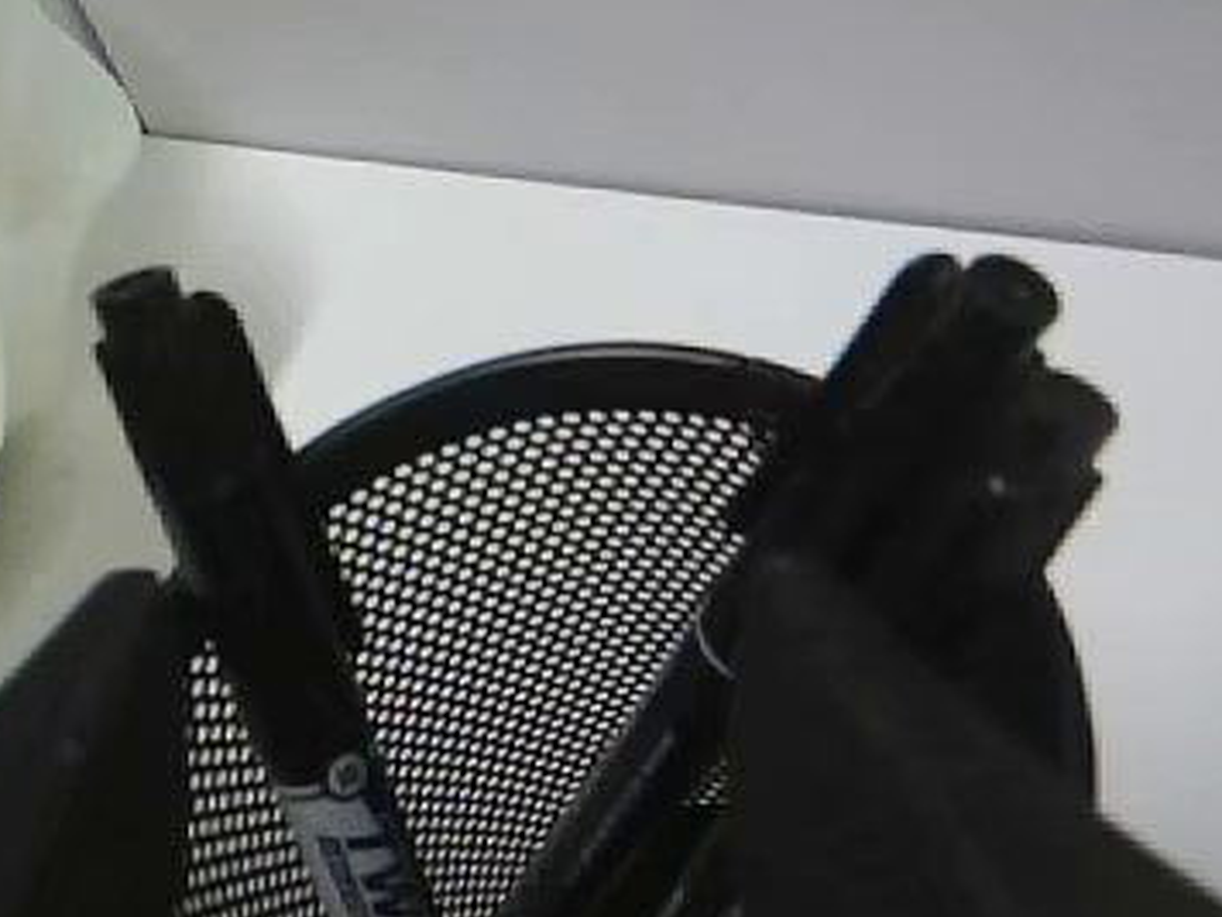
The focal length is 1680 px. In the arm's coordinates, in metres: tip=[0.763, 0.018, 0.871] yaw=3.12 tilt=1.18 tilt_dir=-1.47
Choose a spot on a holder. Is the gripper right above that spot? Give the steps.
Holder: at (540, 516)
Spot straight below the gripper: (576, 908)
Gap right in the picture ≈ 0.001 m
Gap up in the picture ≈ 0.037 m
Picture right, in the arm's axes = (cos(yaw), sin(yaw)) = (cos(3.12), sin(3.12)) = (-1.000, 0.022)
Picture up, in the arm's axes = (-sin(yaw), cos(yaw)) = (-0.022, -1.000)
Move = gap right * picture right + gap up * picture up = 0.001 * (-1.000, 0.022) + 0.037 * (-0.022, -1.000) = (-0.002, -0.037) m
New position = tip + move = (0.763, 0.018) + (-0.002, -0.037) = (0.761, -0.019) m
Length of the move = sqrt((-0.002)^2 + (-0.037)^2) = 0.037 m
Lined up (within 0.02 m)? 0.037 >= 0.02, so no
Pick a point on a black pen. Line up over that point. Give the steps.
Black pen: at (272, 619)
Spot straight below the gripper: (576, 908)
Gap right in the picture ≈ -0.010 m
Gap up in the picture ≈ 0.003 m
Picture right, in the arm's axes = (cos(yaw), sin(yaw)) = (cos(3.12), sin(3.12)) = (-1.000, 0.022)
Picture up, in the arm's axes = (-sin(yaw), cos(yaw)) = (-0.022, -1.000)
Move = gap right * picture right + gap up * picture up = -0.010 * (-1.000, 0.022) + 0.003 * (-0.022, -1.000) = (0.010, -0.003) m
New position = tip + move = (0.763, 0.018) + (0.010, -0.003) = (0.773, 0.015) m
Length of the move = sqrt(0.010^2 + (-0.003)^2) = 0.010 m
Lined up before the move (within 0.02 m)? 0.010 < 0.02, so yes
